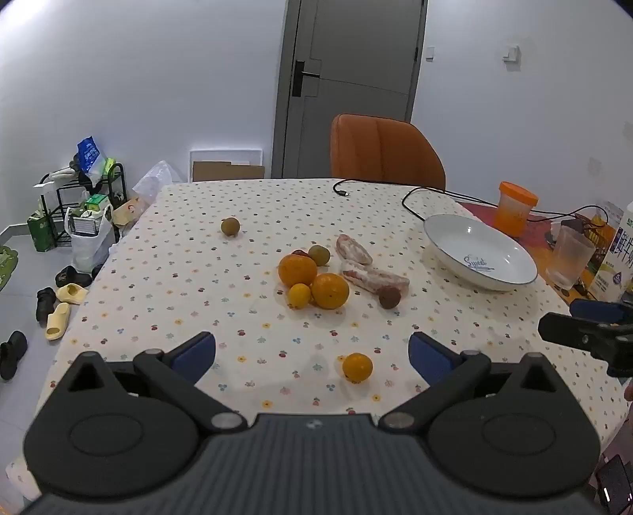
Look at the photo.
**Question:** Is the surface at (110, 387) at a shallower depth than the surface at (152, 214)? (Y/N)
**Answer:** Y

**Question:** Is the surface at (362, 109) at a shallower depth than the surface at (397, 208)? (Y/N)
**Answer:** N

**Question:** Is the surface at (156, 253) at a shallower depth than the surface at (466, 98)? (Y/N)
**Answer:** Y

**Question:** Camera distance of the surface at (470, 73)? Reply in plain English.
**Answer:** Roughly 43.8 in from the viewpoint.

